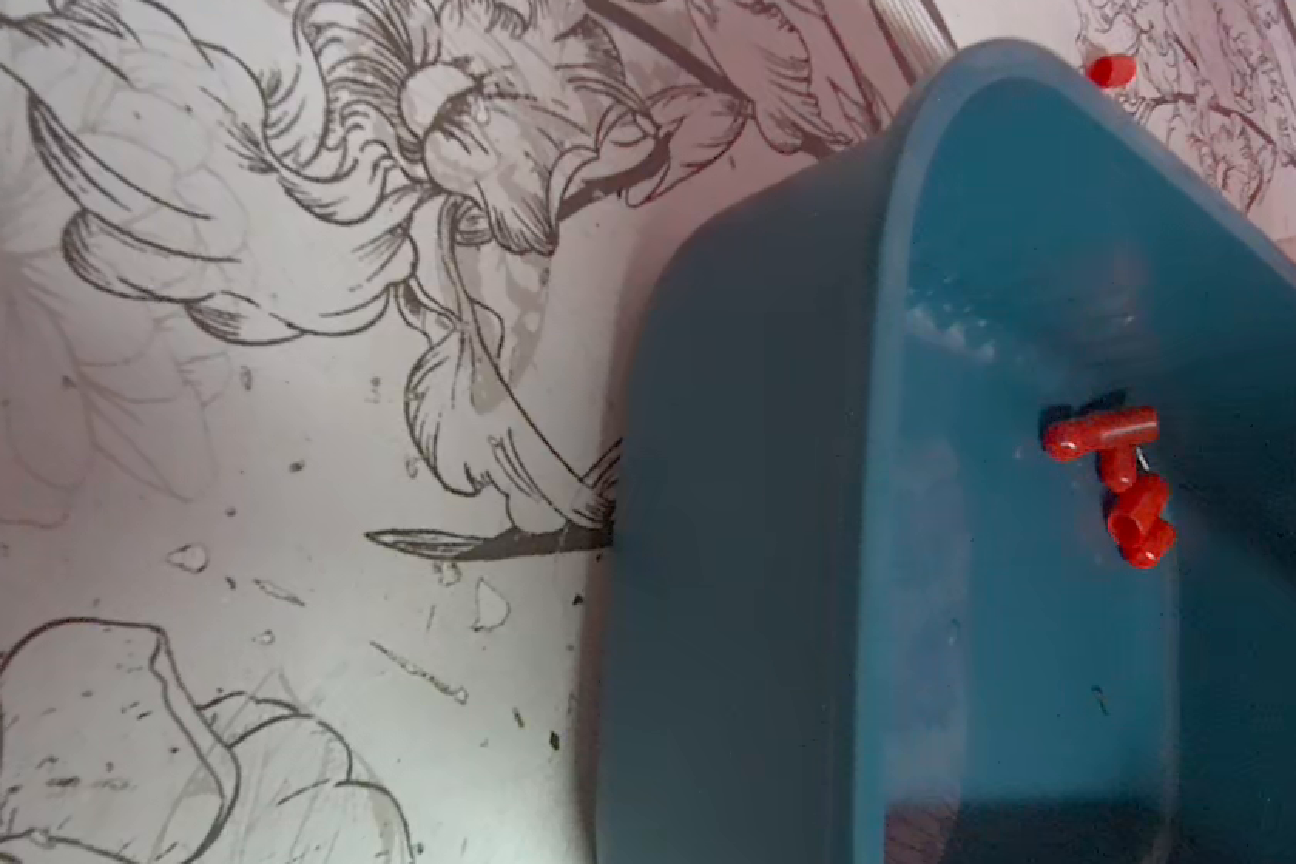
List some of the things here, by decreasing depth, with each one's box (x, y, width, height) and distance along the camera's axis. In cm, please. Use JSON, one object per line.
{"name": "red plastic piece", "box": [1106, 477, 70, 92], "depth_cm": 28.2}
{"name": "red plastic piece", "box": [1041, 407, 118, 54], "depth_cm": 27.2}

